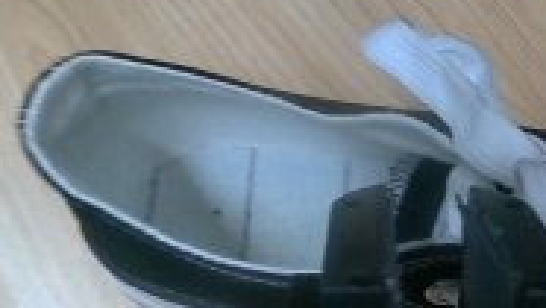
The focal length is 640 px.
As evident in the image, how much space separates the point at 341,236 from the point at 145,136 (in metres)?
0.111

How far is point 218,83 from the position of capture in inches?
6.34

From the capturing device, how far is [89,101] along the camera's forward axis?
6.37 inches

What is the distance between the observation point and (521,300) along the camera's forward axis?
7.1 centimetres

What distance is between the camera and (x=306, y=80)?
0.234 m

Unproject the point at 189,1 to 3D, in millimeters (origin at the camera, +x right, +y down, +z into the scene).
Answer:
(-31, -58, 257)

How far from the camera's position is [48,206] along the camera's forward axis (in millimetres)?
227

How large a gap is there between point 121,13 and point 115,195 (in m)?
0.104

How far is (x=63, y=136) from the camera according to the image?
15.3 centimetres

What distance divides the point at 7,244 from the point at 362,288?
178mm

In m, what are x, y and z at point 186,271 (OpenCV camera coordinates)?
(-0.019, 0.027, 0.147)

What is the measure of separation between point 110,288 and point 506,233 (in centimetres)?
15.5

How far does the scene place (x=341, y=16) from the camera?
0.244m

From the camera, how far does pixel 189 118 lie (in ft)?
0.613
